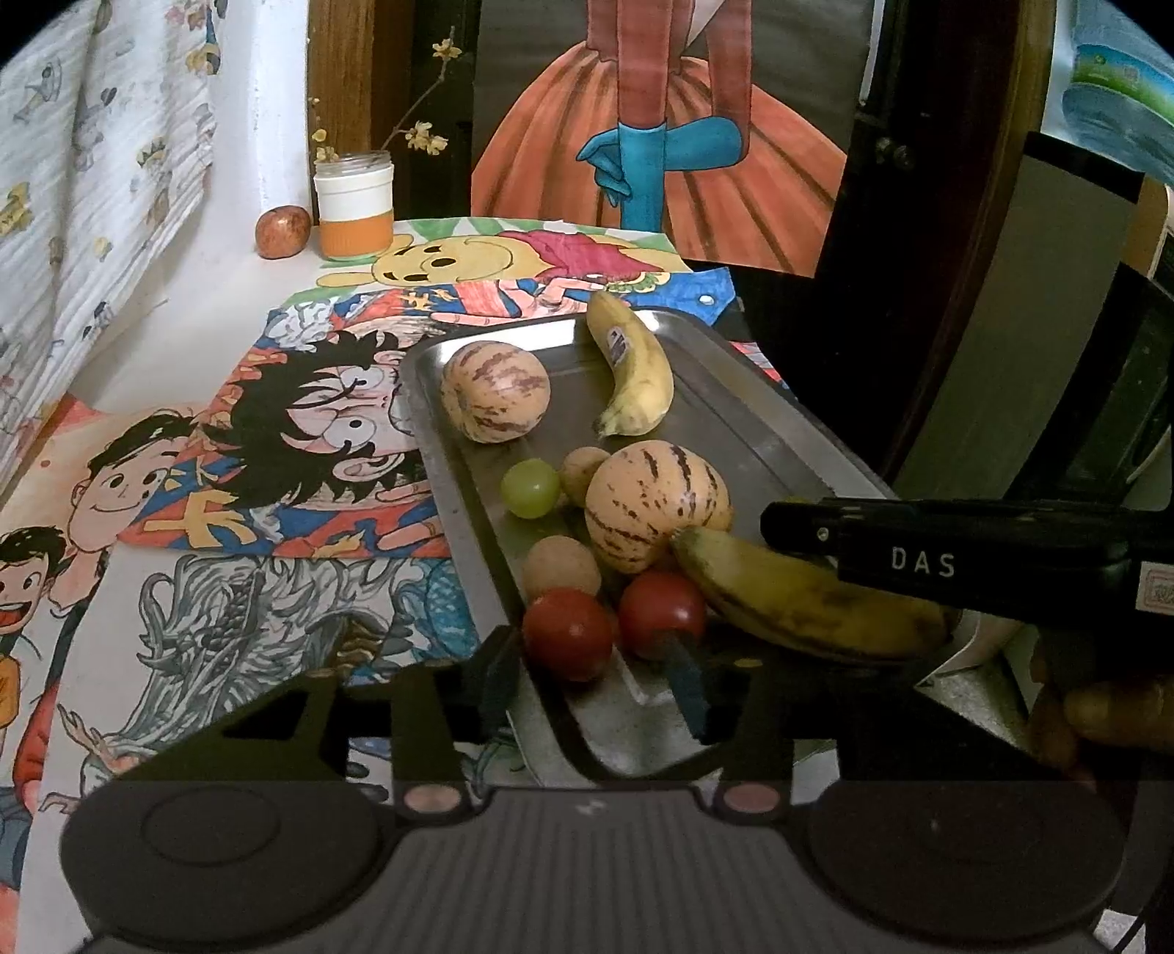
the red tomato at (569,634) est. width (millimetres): 30
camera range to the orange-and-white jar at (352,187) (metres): 0.43
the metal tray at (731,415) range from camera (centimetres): 30
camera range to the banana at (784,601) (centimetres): 18
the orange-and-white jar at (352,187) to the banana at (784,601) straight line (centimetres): 52
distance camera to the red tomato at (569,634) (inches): 6
